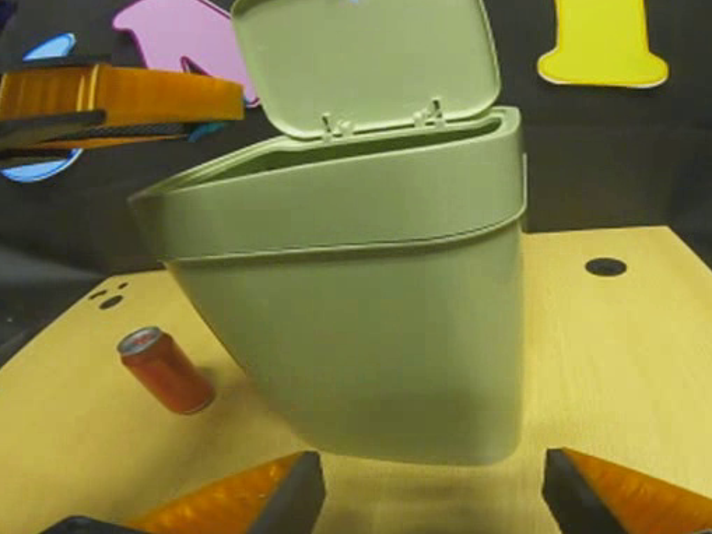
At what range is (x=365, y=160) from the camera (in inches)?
6.83

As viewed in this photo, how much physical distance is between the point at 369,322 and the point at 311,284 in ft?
0.13

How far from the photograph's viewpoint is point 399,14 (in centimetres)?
29.9

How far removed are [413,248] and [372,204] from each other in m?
0.03

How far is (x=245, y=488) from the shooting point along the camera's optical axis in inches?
4.61

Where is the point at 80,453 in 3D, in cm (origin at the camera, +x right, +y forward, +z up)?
(-35.8, 42.6, -24.7)

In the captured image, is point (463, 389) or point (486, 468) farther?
point (486, 468)

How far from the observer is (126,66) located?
52.4 cm

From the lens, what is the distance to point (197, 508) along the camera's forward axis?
0.331ft

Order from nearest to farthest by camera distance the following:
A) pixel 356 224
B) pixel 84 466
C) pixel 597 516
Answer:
pixel 597 516 → pixel 356 224 → pixel 84 466

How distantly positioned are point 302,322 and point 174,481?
0.28m

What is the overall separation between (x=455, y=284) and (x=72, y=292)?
1.02m

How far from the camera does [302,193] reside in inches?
7.54

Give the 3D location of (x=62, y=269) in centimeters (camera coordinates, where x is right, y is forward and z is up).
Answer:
(-66.7, 83.4, 1.1)

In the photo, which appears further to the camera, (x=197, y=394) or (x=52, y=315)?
(x=52, y=315)

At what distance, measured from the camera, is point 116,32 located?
48.4 cm

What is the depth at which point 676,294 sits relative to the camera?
44.8 cm
